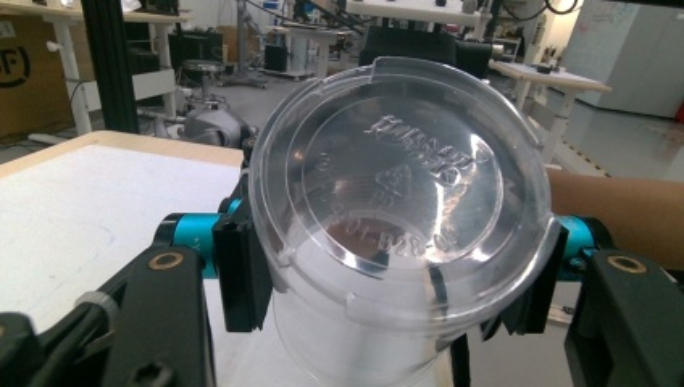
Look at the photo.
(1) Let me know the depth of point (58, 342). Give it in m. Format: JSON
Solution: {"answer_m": 0.06}
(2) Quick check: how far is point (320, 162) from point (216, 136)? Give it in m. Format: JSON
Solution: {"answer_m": 1.90}
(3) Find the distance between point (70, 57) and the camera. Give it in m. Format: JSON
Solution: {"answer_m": 1.77}
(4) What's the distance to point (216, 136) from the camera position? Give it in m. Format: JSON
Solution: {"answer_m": 1.84}
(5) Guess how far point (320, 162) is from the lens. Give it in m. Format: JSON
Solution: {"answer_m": 0.08}
